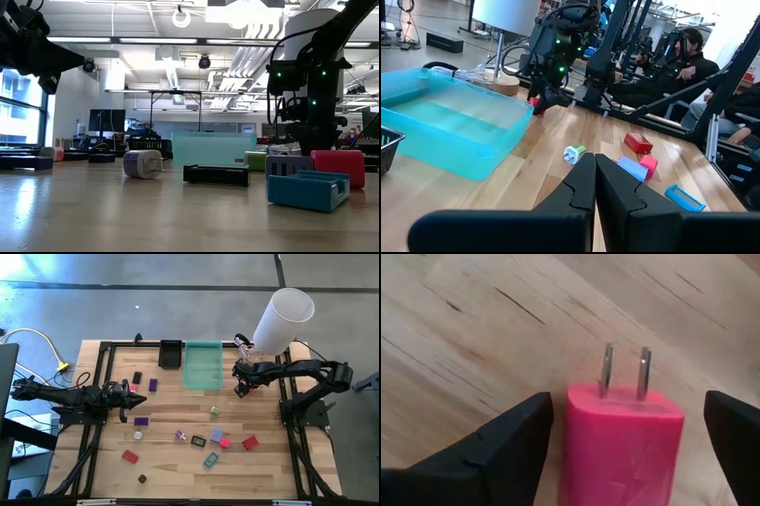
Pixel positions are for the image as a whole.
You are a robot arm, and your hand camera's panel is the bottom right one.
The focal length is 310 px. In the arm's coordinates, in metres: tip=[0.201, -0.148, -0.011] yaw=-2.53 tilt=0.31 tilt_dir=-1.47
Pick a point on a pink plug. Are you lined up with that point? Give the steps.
Pink plug: at (621, 450)
Where the gripper would land: (634, 402)
Offset right in the image: about -0.010 m
Offset up in the image: about -0.006 m
Image right, in the arm's axes = (cos(yaw), sin(yaw)) = (cos(-2.53), sin(-2.53)) = (-0.819, -0.574)
Image up, in the arm's axes = (-sin(yaw), cos(yaw)) = (0.574, -0.819)
Move = offset right * image right + offset up * image up = -0.010 * (-0.819, -0.574) + (-0.006) * (0.574, -0.819) = (0.005, 0.011) m
Target = tip + move = (0.201, -0.148) + (0.005, 0.011) = (0.206, -0.137) m
Distance to move = sqrt(0.005^2 + 0.011^2) = 0.012 m
Lined up (within 0.02 m)? 0.012 < 0.02, so yes
